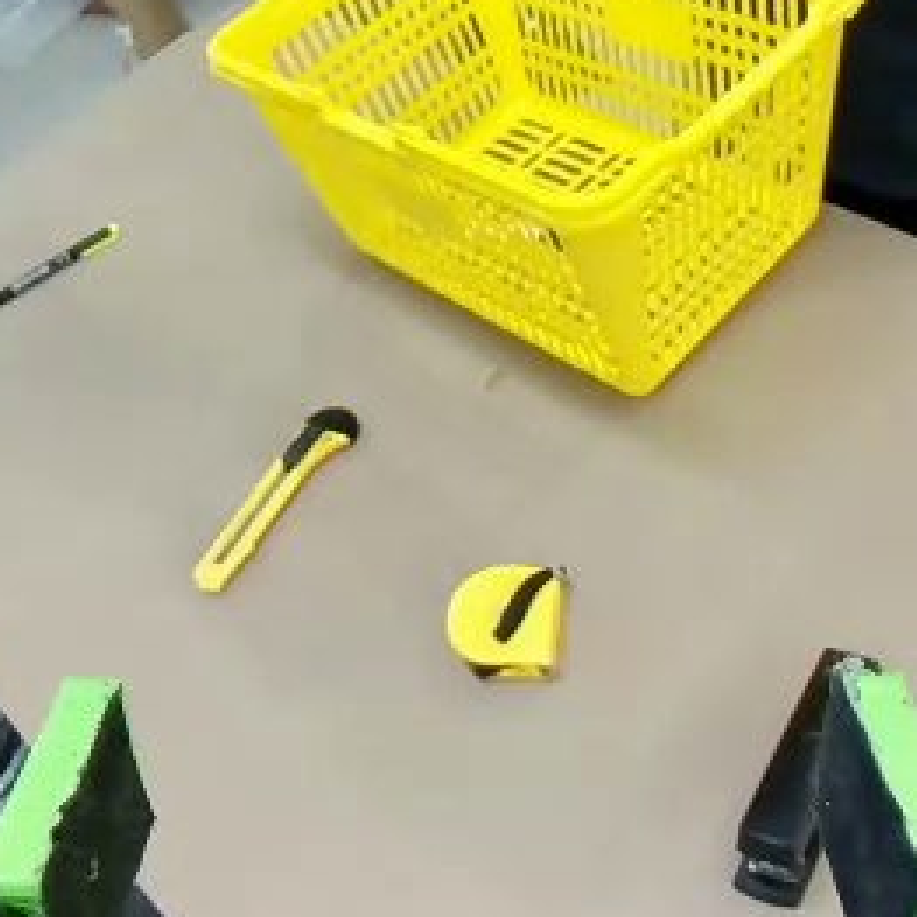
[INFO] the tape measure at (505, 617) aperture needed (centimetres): 5.9
